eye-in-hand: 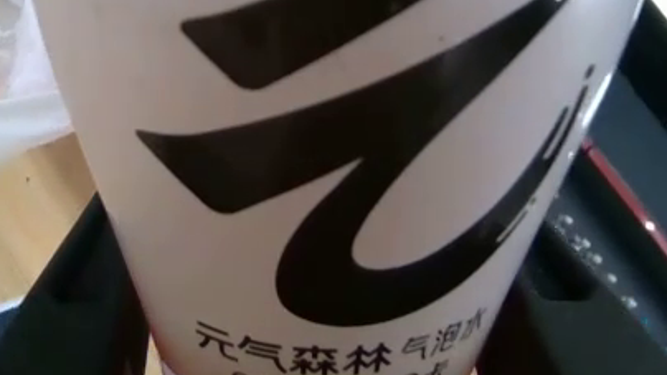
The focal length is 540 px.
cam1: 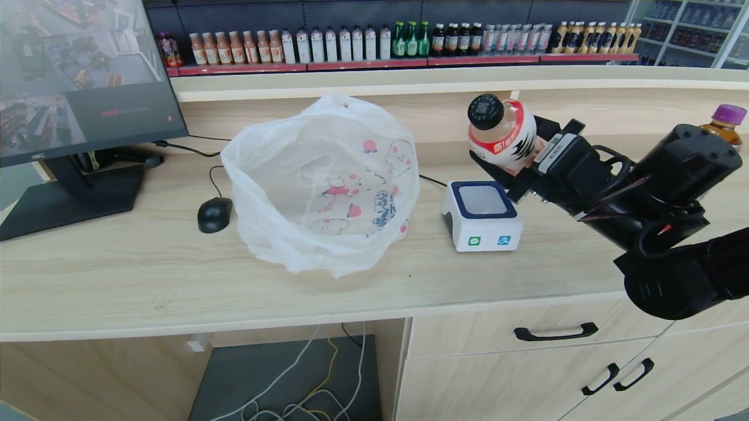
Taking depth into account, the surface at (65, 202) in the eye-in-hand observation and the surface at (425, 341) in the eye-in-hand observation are 347 mm apart.
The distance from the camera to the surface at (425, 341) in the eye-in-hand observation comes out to 75 mm.
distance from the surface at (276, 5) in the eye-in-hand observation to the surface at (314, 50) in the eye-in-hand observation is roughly 5 mm
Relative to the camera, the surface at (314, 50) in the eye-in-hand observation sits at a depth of 48 mm.
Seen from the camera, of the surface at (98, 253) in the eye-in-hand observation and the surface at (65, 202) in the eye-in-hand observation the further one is the surface at (65, 202) in the eye-in-hand observation.
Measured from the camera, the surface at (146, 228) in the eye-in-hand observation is 65 mm away.
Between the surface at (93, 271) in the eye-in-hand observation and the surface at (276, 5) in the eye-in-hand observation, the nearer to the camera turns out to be the surface at (276, 5) in the eye-in-hand observation.
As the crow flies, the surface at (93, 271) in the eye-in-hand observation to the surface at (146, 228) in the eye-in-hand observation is 26 mm.
